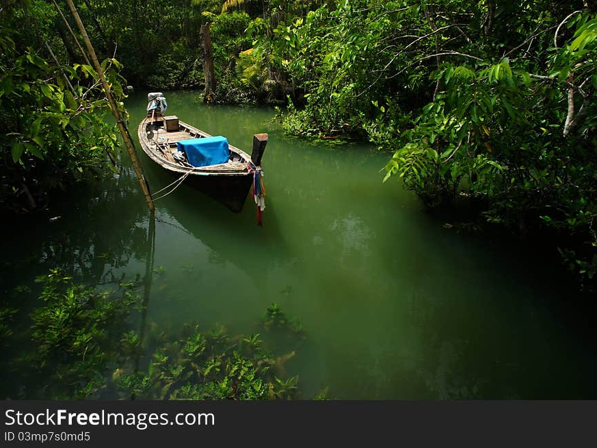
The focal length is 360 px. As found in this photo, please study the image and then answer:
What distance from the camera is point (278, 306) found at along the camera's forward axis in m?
4.43

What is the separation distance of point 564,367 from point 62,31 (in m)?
24.7

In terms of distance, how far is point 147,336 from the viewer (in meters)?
3.97

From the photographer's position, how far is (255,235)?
19.6 feet

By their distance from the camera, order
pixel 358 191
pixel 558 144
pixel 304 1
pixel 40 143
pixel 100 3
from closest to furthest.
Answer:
pixel 40 143, pixel 558 144, pixel 358 191, pixel 304 1, pixel 100 3

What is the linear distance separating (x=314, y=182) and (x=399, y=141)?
290cm

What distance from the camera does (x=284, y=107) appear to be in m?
16.7

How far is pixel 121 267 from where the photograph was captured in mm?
5221

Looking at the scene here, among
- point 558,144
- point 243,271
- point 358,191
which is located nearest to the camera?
point 558,144

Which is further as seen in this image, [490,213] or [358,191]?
[358,191]

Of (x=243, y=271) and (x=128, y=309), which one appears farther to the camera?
(x=243, y=271)

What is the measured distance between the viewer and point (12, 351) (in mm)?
3670

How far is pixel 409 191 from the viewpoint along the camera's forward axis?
760cm

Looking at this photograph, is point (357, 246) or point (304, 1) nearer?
point (357, 246)

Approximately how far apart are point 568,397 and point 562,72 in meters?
2.85

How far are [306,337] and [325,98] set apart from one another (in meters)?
8.28

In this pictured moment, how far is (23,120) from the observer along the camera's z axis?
4.59 metres

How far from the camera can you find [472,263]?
207 inches

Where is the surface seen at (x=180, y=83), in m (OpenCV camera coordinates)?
(-7.49, -8.92, 22.84)

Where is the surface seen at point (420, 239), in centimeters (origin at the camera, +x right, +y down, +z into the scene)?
(201, 25, 595)

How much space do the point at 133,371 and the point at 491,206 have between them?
5198mm

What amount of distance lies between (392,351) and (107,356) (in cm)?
298

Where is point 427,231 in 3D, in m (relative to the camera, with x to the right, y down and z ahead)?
(2.21, 0.13, 6.17)
